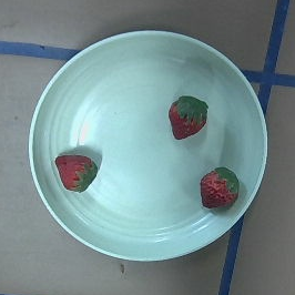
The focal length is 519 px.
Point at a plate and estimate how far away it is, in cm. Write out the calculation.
Location: (137, 92)
Edges: (29, 145), (266, 145)
Apparent size = 266 - 29 = 237 px
Actual size: about 19.6 cm
Distance = focal length * actual size / apparent size = 519 * 19.6 / 237 = 42.9 cm
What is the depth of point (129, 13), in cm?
41.7
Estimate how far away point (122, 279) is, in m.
0.504
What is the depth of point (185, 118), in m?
0.411
